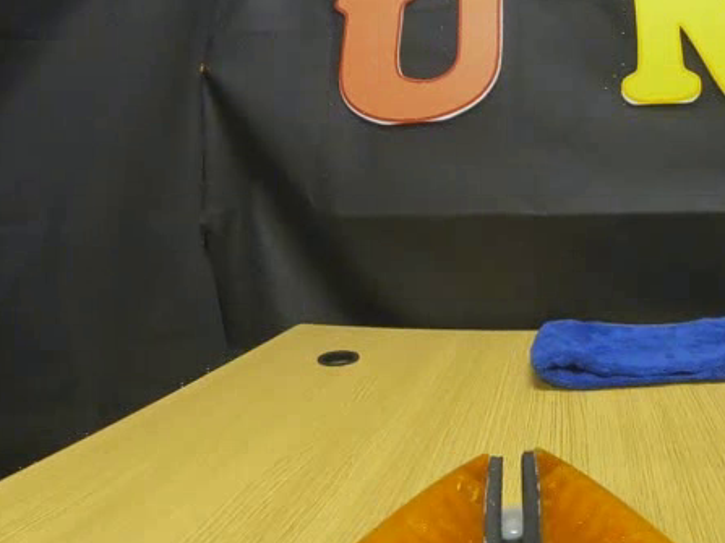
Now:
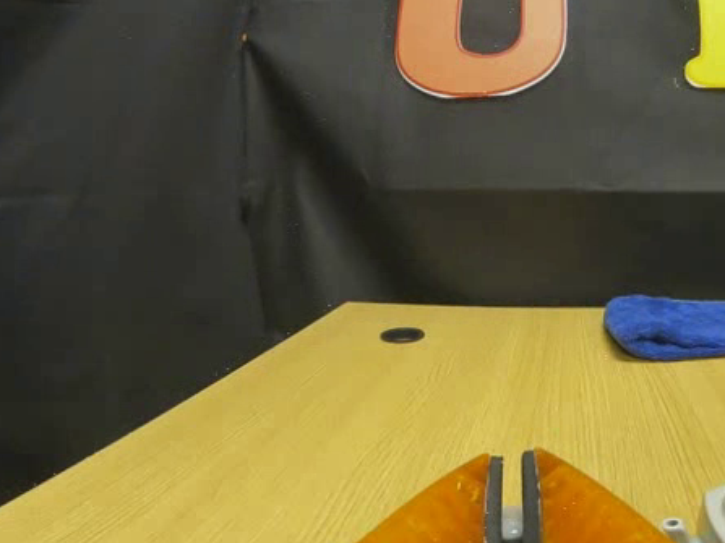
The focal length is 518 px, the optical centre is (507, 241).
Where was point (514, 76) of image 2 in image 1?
[452, 100]
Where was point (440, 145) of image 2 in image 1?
[382, 170]
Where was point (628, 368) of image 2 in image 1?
[541, 397]
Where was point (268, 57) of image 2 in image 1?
[223, 87]
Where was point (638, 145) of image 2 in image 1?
[573, 166]
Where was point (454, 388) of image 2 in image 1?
[366, 413]
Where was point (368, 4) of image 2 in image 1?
[315, 31]
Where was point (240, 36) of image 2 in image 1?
[198, 66]
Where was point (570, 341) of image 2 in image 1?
[493, 367]
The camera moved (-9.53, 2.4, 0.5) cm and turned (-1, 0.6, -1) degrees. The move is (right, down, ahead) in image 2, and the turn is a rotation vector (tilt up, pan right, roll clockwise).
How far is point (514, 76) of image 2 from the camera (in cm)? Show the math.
Same point in image 1: (452, 100)
Lens distortion: too large to triangulate
Depth by eye ≈ 72.1 cm
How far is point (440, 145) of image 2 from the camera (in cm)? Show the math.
Same point in image 1: (382, 170)
Lens distortion: too large to triangulate
Depth by eye ≈ 74.8 cm
